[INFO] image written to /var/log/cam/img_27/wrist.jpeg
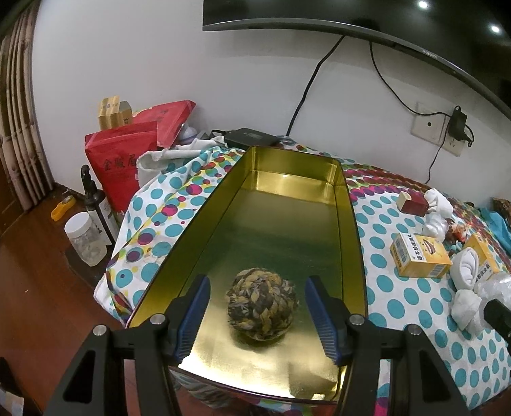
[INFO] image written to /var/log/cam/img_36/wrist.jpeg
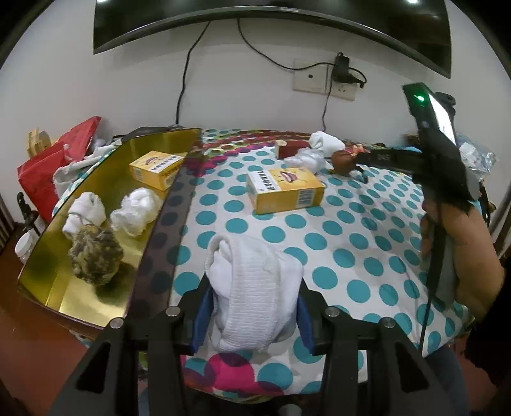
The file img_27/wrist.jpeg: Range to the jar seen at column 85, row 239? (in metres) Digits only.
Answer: 0.328
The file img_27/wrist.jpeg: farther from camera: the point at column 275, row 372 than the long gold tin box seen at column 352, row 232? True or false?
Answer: false
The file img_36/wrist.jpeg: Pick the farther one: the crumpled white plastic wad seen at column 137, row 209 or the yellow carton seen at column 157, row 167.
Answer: yellow carton
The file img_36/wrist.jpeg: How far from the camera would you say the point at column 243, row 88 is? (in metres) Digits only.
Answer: 0.414
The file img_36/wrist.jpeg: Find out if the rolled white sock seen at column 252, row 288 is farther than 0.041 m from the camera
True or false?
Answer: true
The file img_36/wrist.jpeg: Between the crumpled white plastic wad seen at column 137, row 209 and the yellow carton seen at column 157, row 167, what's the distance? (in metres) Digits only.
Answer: 0.092
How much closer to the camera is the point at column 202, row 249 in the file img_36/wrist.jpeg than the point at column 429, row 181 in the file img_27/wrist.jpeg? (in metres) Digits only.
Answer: 0.228
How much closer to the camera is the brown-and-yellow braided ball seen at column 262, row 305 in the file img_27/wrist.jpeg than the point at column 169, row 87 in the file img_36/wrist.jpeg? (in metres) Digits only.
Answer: 0.278
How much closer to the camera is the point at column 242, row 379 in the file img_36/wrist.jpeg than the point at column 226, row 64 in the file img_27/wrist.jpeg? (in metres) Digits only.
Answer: 0.357
